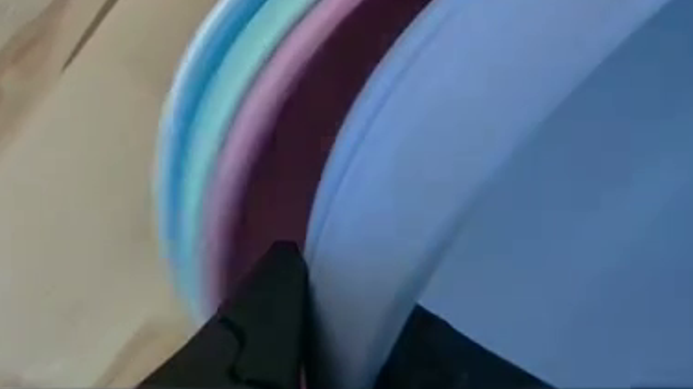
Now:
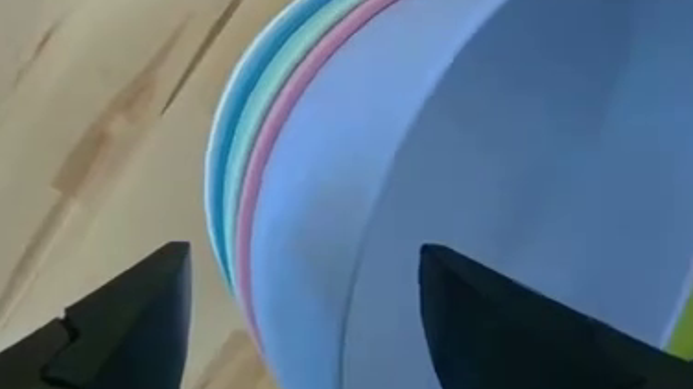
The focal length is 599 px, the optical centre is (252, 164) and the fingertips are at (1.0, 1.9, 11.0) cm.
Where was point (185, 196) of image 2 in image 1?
[92, 169]
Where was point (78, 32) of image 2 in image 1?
out of view
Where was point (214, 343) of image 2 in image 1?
[126, 331]
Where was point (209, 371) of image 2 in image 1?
[120, 360]
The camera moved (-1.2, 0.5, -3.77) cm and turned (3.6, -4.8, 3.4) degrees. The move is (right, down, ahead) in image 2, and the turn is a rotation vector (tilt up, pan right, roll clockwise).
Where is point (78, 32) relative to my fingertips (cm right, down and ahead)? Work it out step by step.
Match in image 1: out of view, so can't triangulate
Estimated depth ≈ 24.1 cm
Right of the camera = (x - centre x) · depth / focal length = (78 - 252) · 24.1 / 599 = -7.0 cm
Down from the camera = (y - centre y) · depth / focal length = (32 - 164) · 24.1 / 599 = -5.3 cm
From the fingertips = (right, down, depth) - fingertips = (-7.0, -5.3, 24.1) - (1.0, 1.9, 11.0) = (-8.0, -7.2, 13.1) cm
Between the fingers? no
